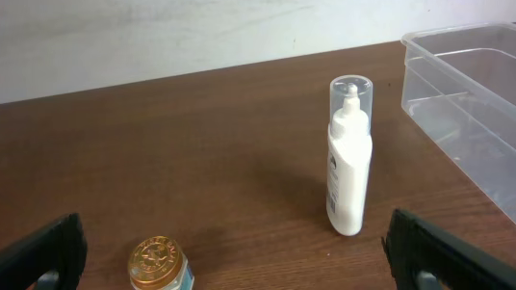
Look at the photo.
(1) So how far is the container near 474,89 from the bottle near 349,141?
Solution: Roughly 142 mm in a straight line.
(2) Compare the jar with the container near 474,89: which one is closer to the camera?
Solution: The jar, I think.
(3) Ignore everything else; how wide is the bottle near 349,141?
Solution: Around 29 mm across.
